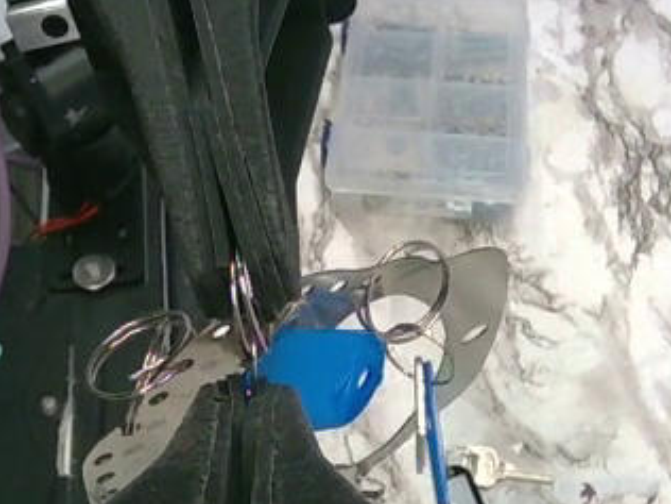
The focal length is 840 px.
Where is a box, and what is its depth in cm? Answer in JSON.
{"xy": [427, 126], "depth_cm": 59.4}
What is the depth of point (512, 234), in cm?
57.7
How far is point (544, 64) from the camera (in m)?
0.662
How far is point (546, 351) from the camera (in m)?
0.527
